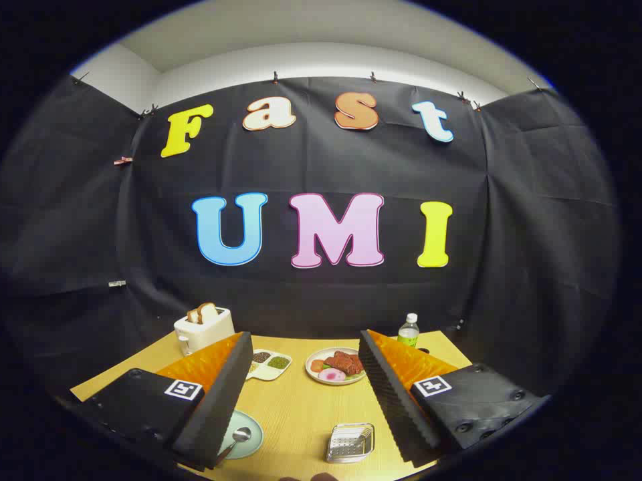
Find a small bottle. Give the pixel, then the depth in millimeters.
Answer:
(408, 330), 539 millimeters

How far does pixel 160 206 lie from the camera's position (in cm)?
83.2

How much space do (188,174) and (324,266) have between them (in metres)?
0.779

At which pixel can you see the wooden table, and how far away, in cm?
(301, 407), 38.1 cm

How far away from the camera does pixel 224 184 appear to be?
0.840 m

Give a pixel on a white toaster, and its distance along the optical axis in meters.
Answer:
[202,331], 0.545 meters

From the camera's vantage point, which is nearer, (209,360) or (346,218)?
(209,360)

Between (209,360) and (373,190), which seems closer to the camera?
(209,360)

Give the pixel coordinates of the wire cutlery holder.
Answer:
(350, 442)

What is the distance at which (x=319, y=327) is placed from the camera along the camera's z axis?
86.2 centimetres

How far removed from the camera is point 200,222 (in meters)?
0.837

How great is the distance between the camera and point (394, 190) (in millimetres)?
869

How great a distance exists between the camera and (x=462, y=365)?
0.477 metres

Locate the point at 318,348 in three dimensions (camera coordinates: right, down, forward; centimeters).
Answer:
(-0.3, 45.3, 71.5)

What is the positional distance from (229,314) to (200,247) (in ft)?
1.174

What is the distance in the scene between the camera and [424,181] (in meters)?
0.875

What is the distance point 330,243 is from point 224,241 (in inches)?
17.14

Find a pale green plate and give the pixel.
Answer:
(255, 445)

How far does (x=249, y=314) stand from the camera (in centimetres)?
85.4

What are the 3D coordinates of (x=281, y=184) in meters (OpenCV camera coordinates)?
(-0.155, -0.259, 0.848)

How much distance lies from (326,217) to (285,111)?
61.8 cm
